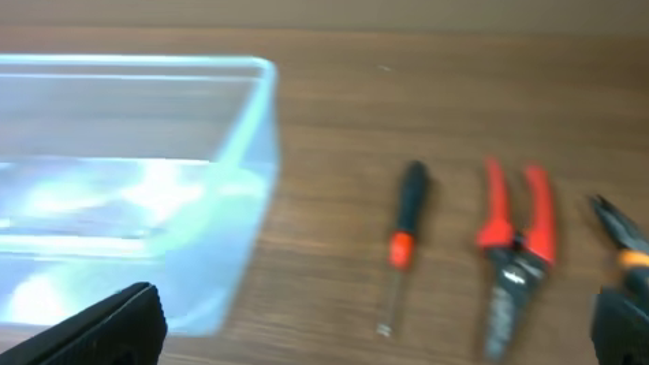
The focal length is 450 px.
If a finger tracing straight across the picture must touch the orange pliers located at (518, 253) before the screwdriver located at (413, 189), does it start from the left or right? Right.
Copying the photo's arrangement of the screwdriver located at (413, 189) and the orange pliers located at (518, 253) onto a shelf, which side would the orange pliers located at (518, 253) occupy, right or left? Right.
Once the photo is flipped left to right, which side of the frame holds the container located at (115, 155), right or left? Right.
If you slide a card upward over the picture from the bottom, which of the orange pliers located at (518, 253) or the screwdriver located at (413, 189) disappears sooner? The orange pliers.
